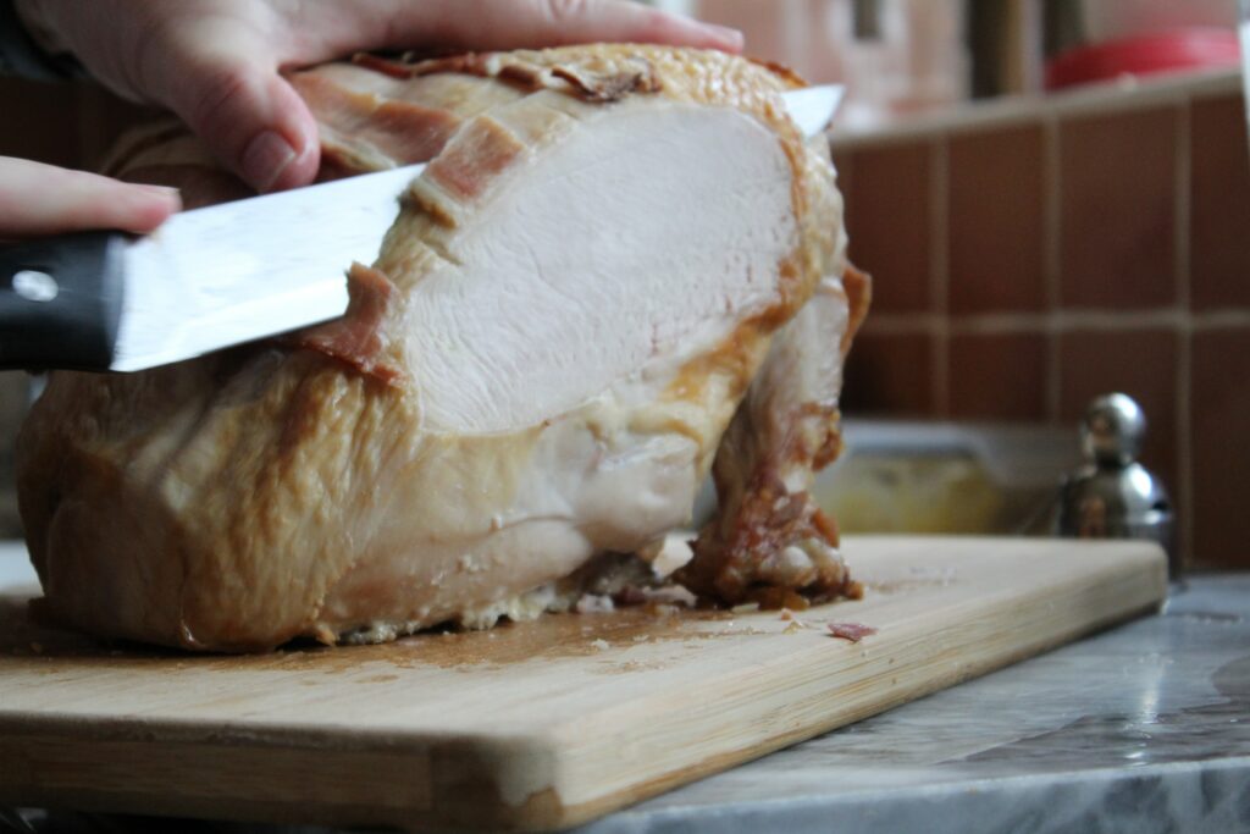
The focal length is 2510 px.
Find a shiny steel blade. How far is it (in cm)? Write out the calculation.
Pixel: (281, 260)
Endpoints: (121, 310), (836, 86)
Apparent size = √((836 - 121)² + (310 - 86)²) = 749 px
Actual size ≈ 19.9 cm
Depth = focal length · actual size / apparent size = 2510 · 19.9 / 749 = 66.7 cm
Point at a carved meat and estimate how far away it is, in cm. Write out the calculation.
Pixel: (481, 365)
Endpoints: (44, 572), (838, 197)
Apparent size = √((838 - 44)² + (572 - 197)²) = 878 px
Actual size ≈ 24.3 cm
Depth = focal length · actual size / apparent size = 2510 · 24.3 / 878 = 69.5 cm
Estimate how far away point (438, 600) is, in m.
0.680
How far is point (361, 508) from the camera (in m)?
0.655
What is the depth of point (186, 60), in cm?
70.2
